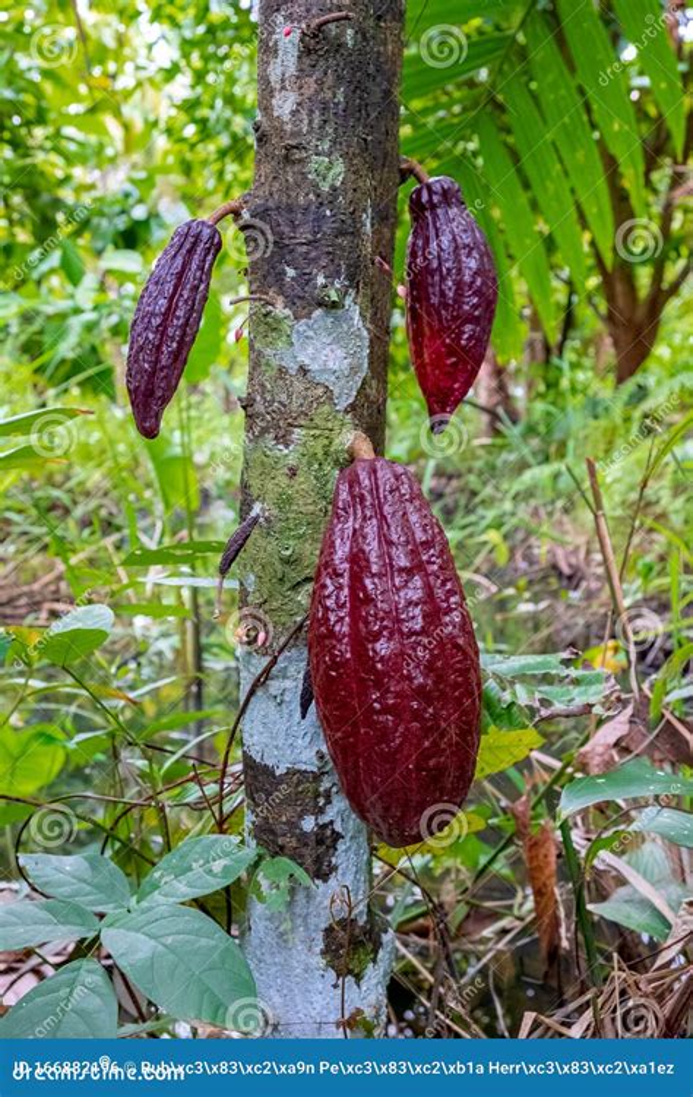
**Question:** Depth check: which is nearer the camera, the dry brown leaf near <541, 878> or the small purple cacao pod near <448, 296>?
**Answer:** the small purple cacao pod

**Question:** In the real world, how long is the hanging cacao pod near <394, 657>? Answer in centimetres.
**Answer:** around 18.9cm

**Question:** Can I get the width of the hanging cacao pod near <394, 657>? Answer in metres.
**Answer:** around 0.081m

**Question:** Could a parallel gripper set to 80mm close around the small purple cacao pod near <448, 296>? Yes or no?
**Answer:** yes

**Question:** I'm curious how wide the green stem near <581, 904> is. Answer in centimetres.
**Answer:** around 0.6cm

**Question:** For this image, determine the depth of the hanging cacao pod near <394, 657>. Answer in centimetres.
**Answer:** around 72.7cm

